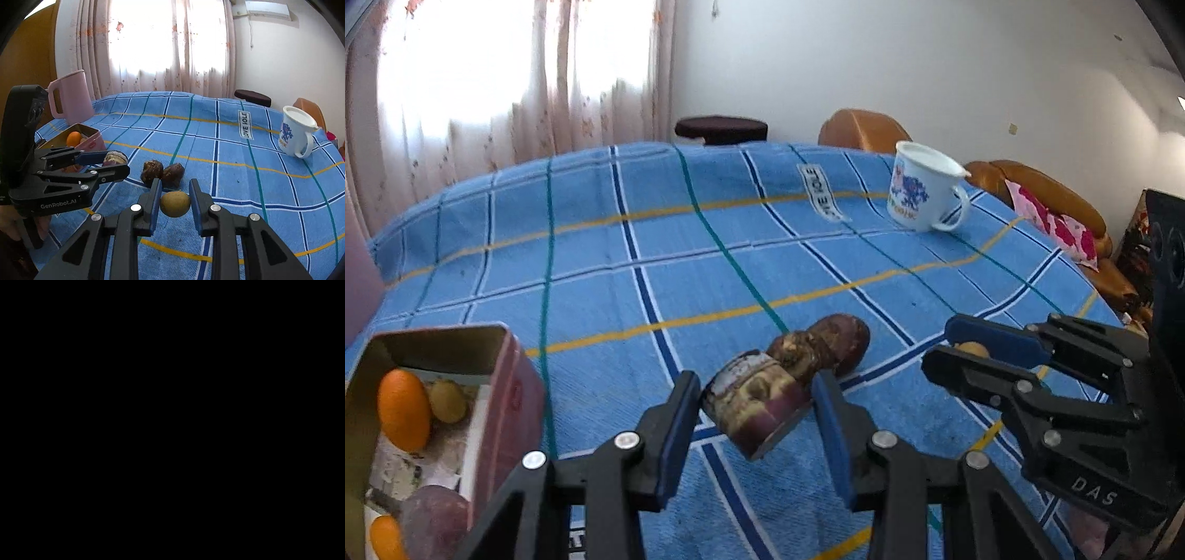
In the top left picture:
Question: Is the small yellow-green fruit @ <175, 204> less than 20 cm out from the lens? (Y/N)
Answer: Y

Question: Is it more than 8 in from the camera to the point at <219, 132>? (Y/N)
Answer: Y

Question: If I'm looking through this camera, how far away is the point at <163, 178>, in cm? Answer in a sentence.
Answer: Measured from the camera, the point at <163, 178> is 17.0 cm away.

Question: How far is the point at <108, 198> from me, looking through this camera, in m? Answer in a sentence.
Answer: In this image, the depth of the point at <108, 198> is roughly 0.167 m.

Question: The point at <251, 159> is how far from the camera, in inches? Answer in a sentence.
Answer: The camera is separated from the point at <251, 159> by 8.7 in.

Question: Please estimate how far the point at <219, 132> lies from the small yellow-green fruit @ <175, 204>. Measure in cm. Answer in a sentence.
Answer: The actual distance between the point at <219, 132> and the small yellow-green fruit @ <175, 204> is close to 24.9 cm.

